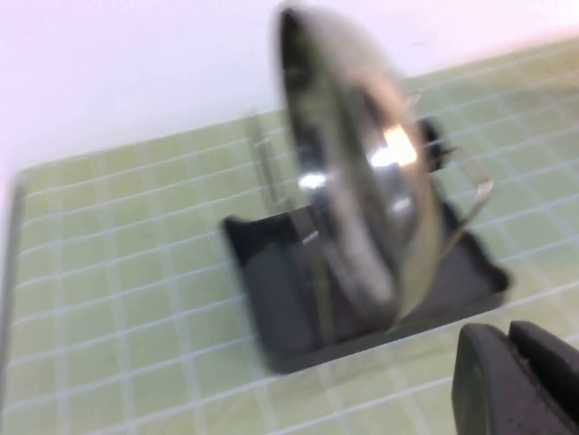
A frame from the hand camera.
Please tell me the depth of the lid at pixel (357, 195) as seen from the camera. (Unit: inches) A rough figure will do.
~16 inches
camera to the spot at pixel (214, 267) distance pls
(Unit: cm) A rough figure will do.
~47 centimeters
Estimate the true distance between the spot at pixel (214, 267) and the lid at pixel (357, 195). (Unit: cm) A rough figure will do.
~14 centimeters
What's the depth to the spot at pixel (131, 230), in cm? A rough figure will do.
~51 centimeters
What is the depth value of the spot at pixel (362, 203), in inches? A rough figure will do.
~16 inches
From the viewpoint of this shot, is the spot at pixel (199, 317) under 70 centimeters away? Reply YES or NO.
YES
